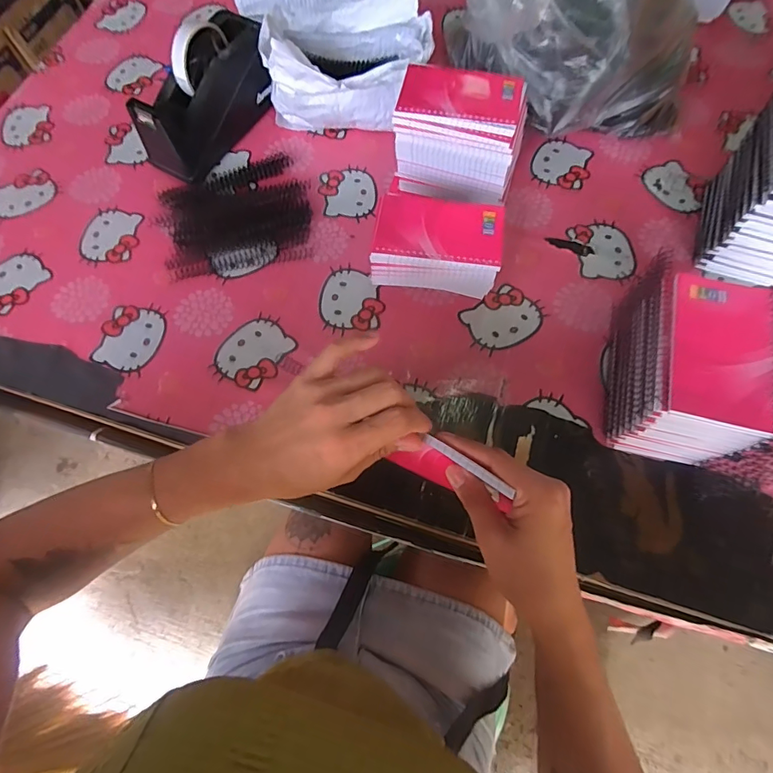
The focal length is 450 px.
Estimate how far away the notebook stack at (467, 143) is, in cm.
53.1
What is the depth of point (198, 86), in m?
0.52
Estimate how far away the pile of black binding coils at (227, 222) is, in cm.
57.1
